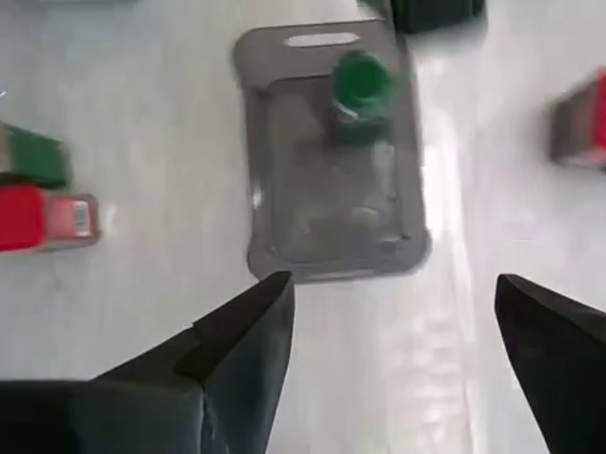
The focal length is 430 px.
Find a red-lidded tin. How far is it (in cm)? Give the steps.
Pixel: (13, 219)
Edges: (21, 185), (25, 249)
Size in the image = √((25 − 21)² + (249 − 185)²) = 64 px
Actual size ≈ 4.7 cm
Distance from the camera = focal length × actual size / size in the image = 430 × 4.7 / 64 = 31.6 cm
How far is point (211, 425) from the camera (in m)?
0.062
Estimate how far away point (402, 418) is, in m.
0.395
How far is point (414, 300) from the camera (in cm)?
40.3
